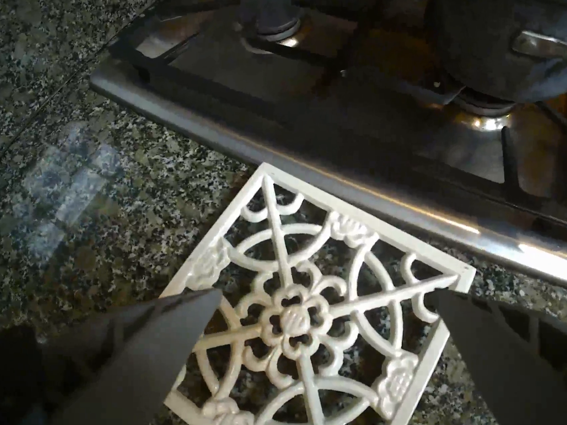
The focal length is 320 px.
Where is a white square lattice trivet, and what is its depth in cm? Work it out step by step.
Pixel: (301, 316)
Edges: (177, 272), (417, 403)
Apparent size = √((417 - 177)² + (403 - 272)²) = 273 px
Physical size ≈ 17.0 cm
Depth = focal length × physical size / apparent size = 320 × 17.0 / 273 = 19.9 cm
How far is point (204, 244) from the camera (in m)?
0.222
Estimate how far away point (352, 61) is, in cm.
28.2
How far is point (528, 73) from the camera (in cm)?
21.3
